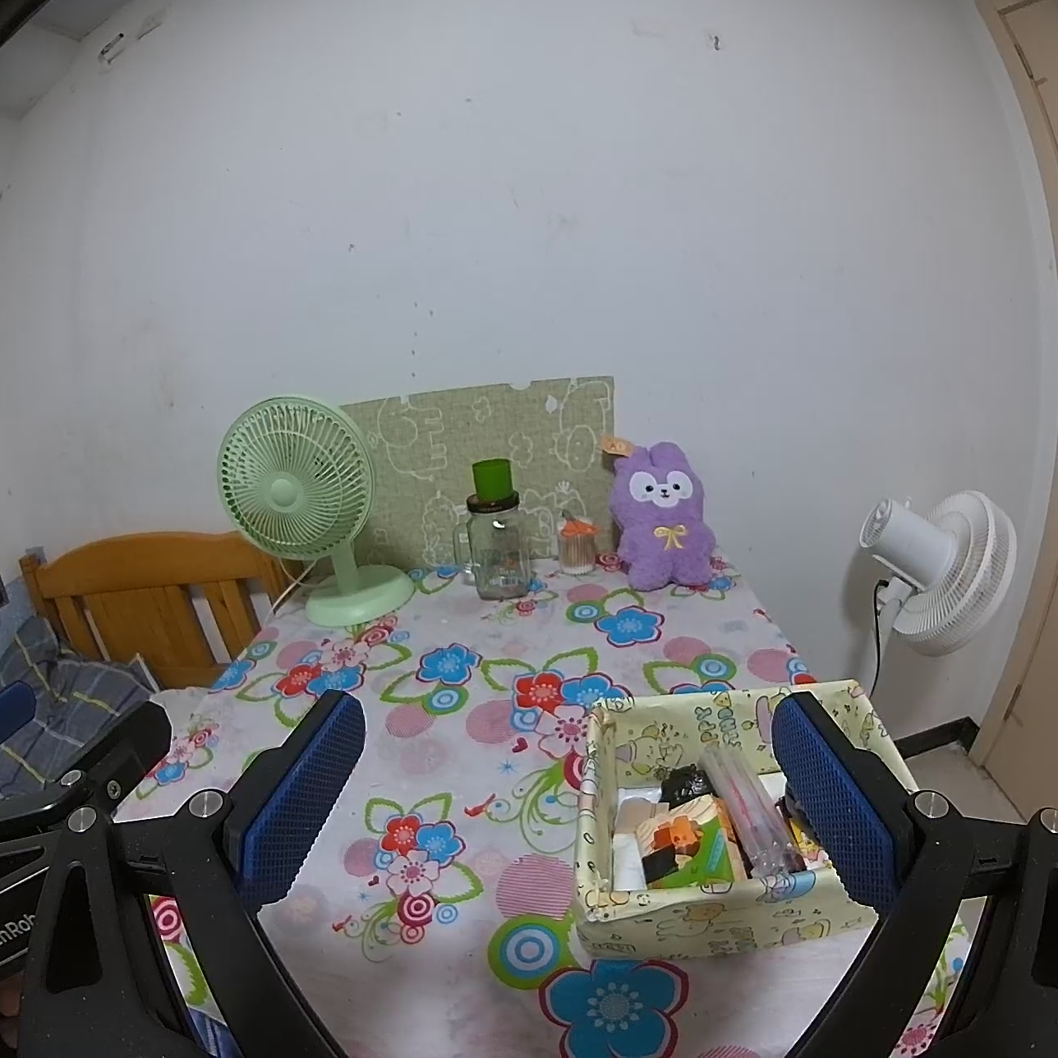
[request] A person stands opposite the camera, facing it. Is 'reach left from the desk fan near column 294, row 459' the right advice for getting the purple plush rabbit near column 655, row 503?
[reply] Yes
[request] With zero at the image's left edge, would a horizontal ruler reading at the desk fan near column 294, row 459 exceed one at the purple plush rabbit near column 655, row 503?
[reply] No
